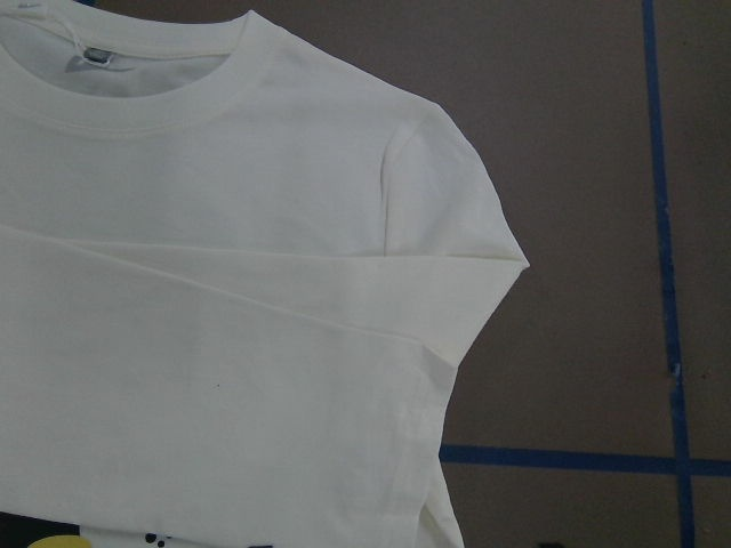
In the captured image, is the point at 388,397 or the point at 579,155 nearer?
the point at 388,397

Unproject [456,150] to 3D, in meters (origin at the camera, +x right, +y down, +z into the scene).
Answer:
(0.059, -0.084, 0.349)

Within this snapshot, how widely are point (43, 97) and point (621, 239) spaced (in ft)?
1.225

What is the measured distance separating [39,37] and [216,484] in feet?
0.928

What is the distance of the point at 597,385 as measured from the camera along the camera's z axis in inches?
12.89

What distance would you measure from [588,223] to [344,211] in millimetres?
166

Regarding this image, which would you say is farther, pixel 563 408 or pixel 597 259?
pixel 597 259

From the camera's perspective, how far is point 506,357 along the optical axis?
0.322 metres

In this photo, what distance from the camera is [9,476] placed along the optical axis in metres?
0.253

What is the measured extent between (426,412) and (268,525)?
0.100 m

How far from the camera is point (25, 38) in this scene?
0.317 metres

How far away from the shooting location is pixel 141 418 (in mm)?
271

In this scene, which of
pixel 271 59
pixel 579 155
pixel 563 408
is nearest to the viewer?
pixel 563 408

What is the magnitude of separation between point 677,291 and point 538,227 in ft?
0.345

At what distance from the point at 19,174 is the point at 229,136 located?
117mm

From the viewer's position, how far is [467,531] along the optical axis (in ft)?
0.954

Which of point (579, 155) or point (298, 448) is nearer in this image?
point (298, 448)

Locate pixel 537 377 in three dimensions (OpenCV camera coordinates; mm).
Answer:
(104, 61, 322)

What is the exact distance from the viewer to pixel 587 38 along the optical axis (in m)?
0.401

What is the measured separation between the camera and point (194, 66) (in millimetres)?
334

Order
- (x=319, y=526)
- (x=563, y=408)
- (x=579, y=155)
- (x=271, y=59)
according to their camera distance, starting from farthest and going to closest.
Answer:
(x=579, y=155)
(x=271, y=59)
(x=563, y=408)
(x=319, y=526)

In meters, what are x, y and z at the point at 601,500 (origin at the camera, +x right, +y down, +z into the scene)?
(0.137, 0.130, 0.308)

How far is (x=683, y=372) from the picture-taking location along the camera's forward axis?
0.340 m
